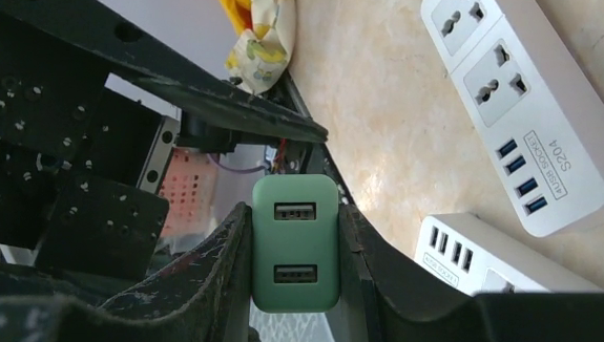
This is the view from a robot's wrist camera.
[INFO] point (x=369, y=251) depth value (cm): 10.0
[INFO] farthest of point (x=7, y=133) and point (x=270, y=241): point (x=7, y=133)
[INFO] point (x=255, y=103) observed depth (cm): 16.4
[INFO] point (x=446, y=19) depth (from camera) (cm): 25.6
[INFO] range point (x=255, y=103) to point (x=369, y=251) (cm): 8.3
[INFO] camera depth of point (x=41, y=256) (cm): 17.9
[INFO] 3D distance between point (x=41, y=256) and point (x=270, y=241) (cm): 10.7
[INFO] point (x=586, y=276) depth value (cm): 22.0
